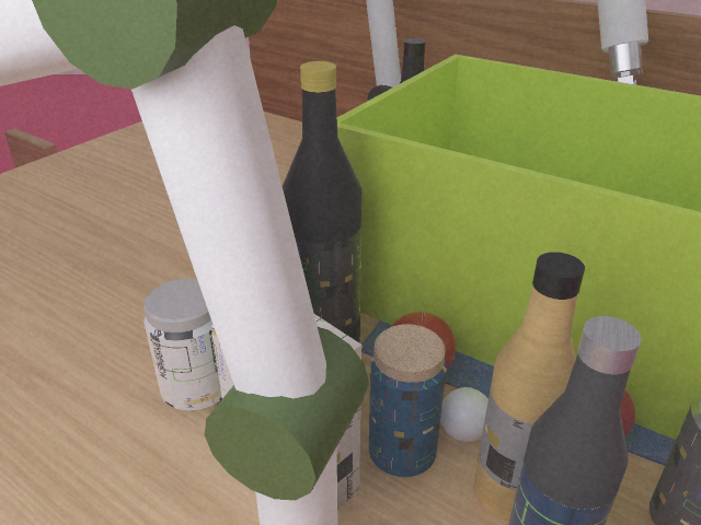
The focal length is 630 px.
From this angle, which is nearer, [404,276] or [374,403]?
[374,403]

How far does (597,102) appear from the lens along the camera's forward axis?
75.6cm

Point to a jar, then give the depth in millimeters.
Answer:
(405, 399), 486 millimeters

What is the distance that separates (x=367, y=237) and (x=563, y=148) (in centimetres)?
31.3

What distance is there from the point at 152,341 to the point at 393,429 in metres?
0.228

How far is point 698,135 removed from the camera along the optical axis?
71.2cm

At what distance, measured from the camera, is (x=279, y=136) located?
1.177 m

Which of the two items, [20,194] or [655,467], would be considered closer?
[655,467]

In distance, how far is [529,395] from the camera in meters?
0.433

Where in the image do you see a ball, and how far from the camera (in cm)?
[464,413], 54.9 cm

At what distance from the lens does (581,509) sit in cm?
38.8

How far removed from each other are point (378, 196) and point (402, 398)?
22.8 cm

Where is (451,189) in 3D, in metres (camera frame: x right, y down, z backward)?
(0.094, -0.067, -0.583)

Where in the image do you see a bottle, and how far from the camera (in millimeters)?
[528, 378], 431 millimeters

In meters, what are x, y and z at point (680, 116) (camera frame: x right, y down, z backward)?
(0.374, -0.166, -0.713)

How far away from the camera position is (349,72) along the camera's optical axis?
130.0 centimetres

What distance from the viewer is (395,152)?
0.598 metres

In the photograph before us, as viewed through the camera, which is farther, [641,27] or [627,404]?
[641,27]

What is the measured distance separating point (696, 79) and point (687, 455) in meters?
0.694

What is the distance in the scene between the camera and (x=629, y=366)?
1.134 feet
